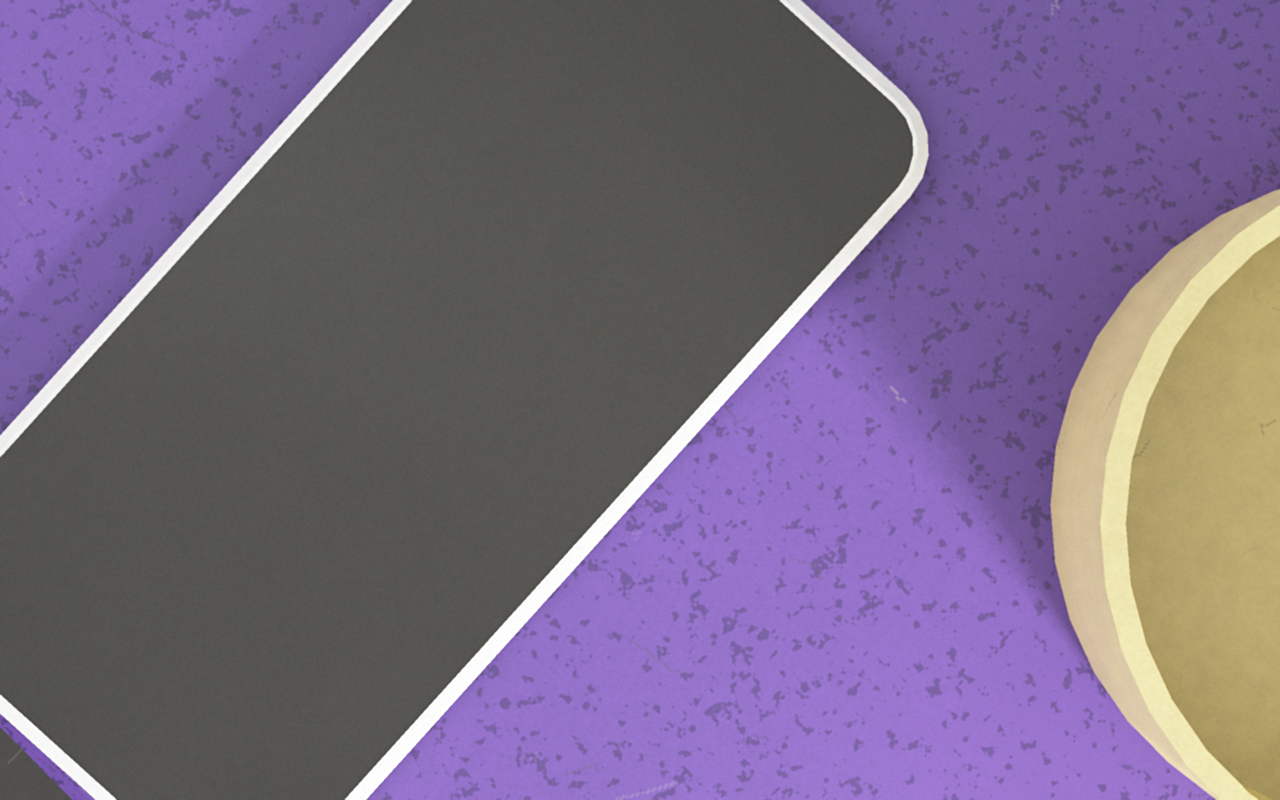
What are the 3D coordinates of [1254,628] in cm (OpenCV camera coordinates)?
(8.2, 3.1, 70.2)

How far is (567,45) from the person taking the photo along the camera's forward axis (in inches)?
27.47

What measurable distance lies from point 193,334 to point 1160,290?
0.131 m

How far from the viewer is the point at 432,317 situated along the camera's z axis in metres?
0.698

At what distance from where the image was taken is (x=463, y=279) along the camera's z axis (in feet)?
2.290

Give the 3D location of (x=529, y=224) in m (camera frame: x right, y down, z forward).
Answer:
(-0.015, -0.023, 0.698)

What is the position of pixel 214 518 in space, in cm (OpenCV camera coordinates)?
(-5.7, 1.6, 69.8)

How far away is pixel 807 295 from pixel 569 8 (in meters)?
0.050

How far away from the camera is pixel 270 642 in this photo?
698 millimetres

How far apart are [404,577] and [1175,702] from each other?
0.105 meters

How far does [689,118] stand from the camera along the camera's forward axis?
69.8 cm

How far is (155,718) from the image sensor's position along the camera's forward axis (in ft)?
2.292

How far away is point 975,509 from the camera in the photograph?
706mm

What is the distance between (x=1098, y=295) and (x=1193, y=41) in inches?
1.44

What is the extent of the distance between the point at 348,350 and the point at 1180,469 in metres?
0.113

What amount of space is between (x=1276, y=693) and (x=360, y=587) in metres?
0.124

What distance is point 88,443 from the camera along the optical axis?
2.291ft

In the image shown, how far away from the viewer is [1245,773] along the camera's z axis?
2.304ft
